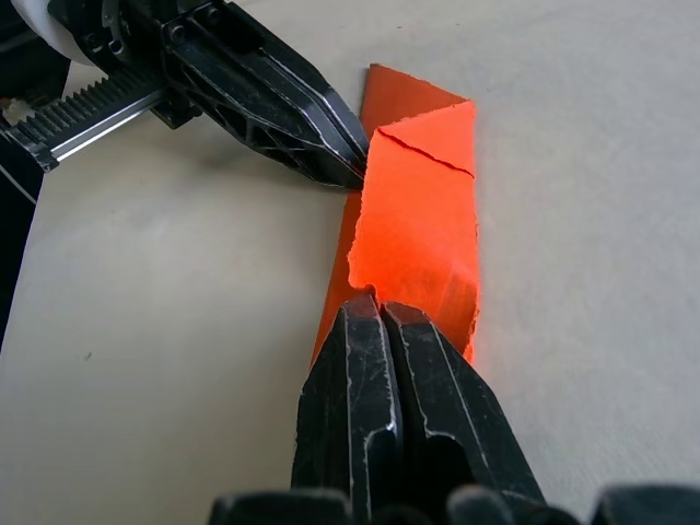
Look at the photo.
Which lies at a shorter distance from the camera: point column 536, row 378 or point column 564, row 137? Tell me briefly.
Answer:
I'd say point column 536, row 378.
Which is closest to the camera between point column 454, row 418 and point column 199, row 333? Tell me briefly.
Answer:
It's point column 454, row 418.
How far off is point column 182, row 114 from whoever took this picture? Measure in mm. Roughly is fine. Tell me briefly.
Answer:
Its depth is about 155 millimeters.
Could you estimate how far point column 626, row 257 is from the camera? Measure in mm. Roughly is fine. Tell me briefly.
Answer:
About 109 millimeters from the camera.
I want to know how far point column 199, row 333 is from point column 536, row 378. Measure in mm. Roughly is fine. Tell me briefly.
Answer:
I get 91 millimeters.
